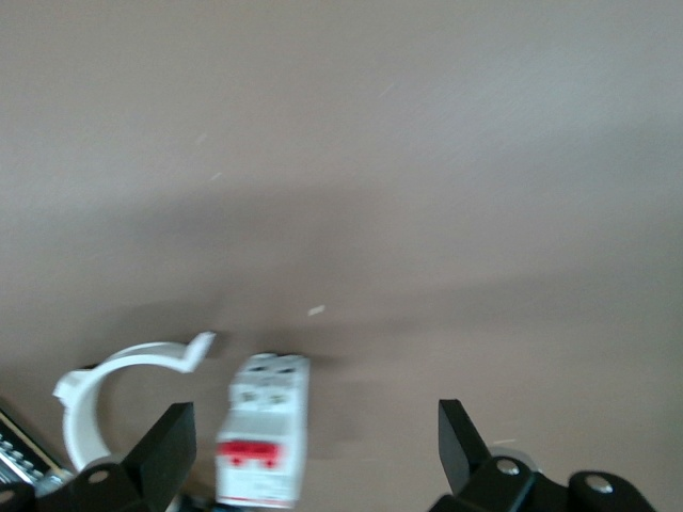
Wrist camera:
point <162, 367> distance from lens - 28 cm
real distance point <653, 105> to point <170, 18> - 28 cm
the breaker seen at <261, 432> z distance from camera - 23 cm
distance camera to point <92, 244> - 26 cm
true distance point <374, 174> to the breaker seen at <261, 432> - 16 cm
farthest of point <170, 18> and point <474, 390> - point <474, 390>
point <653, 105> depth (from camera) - 23 cm
